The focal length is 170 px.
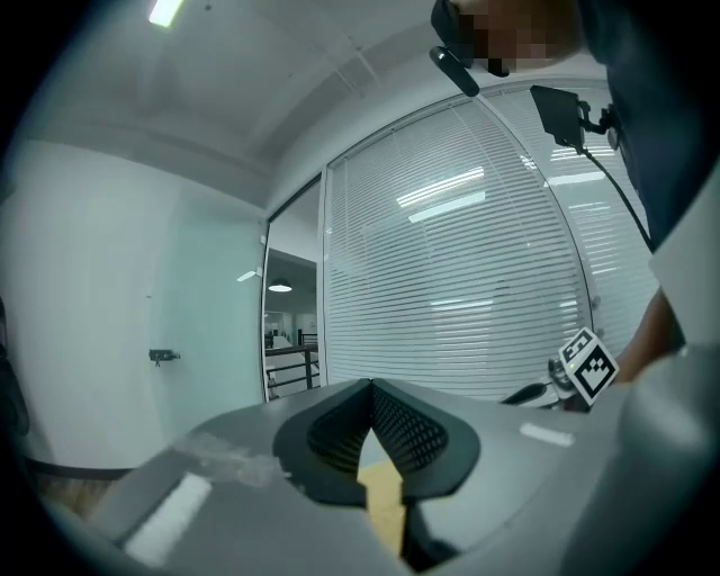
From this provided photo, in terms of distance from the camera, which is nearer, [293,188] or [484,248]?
[484,248]

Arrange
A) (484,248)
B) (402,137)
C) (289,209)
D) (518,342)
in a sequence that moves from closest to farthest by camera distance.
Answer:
1. (518,342)
2. (484,248)
3. (402,137)
4. (289,209)

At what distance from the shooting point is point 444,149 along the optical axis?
23.97 inches

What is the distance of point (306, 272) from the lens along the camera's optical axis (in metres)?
2.470

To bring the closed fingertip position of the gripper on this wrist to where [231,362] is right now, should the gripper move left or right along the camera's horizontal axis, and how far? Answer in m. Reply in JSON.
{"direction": "left", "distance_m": 1.069}

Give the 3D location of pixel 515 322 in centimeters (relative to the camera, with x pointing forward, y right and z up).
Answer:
(42.7, 47.9, -9.7)

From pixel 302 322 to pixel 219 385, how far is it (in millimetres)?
1333

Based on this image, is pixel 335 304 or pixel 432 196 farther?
pixel 335 304

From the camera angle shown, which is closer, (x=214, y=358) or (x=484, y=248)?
(x=484, y=248)

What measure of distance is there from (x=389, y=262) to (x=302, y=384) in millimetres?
1903

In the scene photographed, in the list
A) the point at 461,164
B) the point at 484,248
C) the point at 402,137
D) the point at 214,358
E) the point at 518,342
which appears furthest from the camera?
the point at 214,358

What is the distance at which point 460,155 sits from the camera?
1.854 ft

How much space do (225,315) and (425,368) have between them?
57.09 inches

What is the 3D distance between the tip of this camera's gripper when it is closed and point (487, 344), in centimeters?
54.9

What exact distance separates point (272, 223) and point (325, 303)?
127.1 cm

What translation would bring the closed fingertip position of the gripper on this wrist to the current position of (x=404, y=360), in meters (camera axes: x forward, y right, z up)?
(0.510, 0.147, -0.213)

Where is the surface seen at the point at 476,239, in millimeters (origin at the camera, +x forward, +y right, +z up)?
(527, 399, 188)

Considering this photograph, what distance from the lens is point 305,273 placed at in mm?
2454

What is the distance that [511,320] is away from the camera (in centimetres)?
43.7

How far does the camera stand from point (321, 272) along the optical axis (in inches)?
35.31

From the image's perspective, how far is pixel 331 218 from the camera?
37.14 inches

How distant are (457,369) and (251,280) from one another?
5.293 feet

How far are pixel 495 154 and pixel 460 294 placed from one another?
1.999 ft

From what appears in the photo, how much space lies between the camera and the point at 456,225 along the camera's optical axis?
22.58 inches

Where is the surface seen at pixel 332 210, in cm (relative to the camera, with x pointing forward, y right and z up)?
(95.3, -19.1, 48.5)

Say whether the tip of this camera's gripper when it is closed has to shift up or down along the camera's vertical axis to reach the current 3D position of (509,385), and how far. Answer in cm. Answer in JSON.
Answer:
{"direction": "down", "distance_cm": 24.8}

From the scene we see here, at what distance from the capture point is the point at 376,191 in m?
0.803
